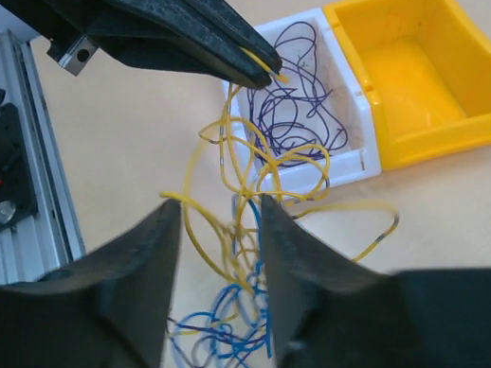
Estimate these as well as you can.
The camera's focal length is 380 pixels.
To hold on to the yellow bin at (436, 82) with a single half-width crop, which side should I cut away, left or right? left
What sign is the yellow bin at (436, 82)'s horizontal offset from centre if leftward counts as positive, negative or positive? negative
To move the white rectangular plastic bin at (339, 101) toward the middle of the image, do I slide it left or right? left
